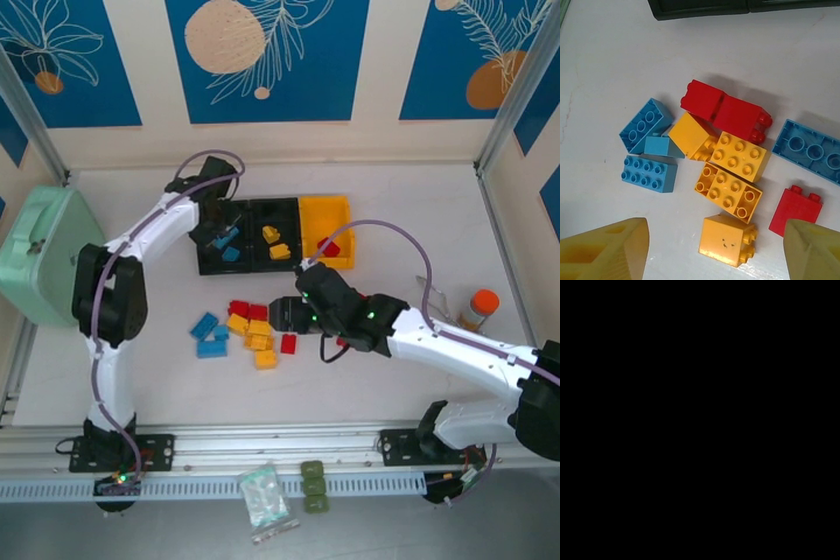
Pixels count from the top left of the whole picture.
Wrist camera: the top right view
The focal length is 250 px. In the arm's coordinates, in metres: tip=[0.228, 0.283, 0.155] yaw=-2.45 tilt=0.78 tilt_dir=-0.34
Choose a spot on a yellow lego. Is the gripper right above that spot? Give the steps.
Yellow lego: at (727, 240)
Where the gripper would land: (785, 208)
Offset right in the picture ≈ -0.046 m
Offset up in the picture ≈ -0.028 m
Picture right, in the arm's axes = (cos(yaw), sin(yaw)) = (cos(-2.45), sin(-2.45)) = (-0.770, -0.638)
Picture up, in the arm's axes = (-sin(yaw), cos(yaw)) = (0.638, -0.770)
Move = offset right × picture right + offset up × picture up = -0.046 × (-0.770, -0.638) + (-0.028) × (0.638, -0.770) = (0.018, 0.051) m
Target = tip + move = (0.228, 0.283) + (0.018, 0.051) = (0.246, 0.334) m
Length of the move = √(0.018² + 0.051²) = 0.054 m
Lined up (within 0.02 m)? 0.054 ≥ 0.02, so no
